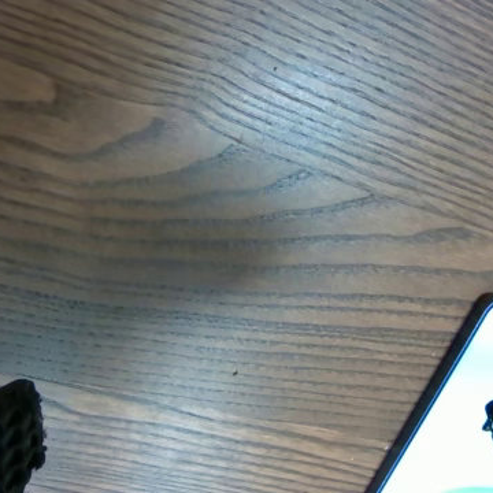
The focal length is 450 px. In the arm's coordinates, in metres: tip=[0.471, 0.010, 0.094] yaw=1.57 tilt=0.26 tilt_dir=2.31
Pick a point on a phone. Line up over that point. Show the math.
Phone: at (441, 460)
Where the gripper would land: (210, 260)
Offset right in the picture ~ 0.123 m
Offset up in the picture ~ -0.118 m
Picture right, in the arm's axes = (cos(yaw), sin(yaw)) = (cos(1.57), sin(1.57)) = (0.001, 1.000)
Picture up, in the arm's axes = (-sin(yaw), cos(yaw)) = (-1.000, 0.001)
Move = offset right * picture right + offset up * picture up = 0.123 * (0.001, 1.000) + (-0.118) * (-1.000, 0.001) = (0.118, 0.123) m
New position = tip + move = (0.471, 0.010) + (0.118, 0.123) = (0.589, 0.133) m
Length of the move = sqrt(0.118**2 + 0.123**2) = 0.170 m
Lined up before moving (within 0.02 m)? 0.170 >= 0.02, so no
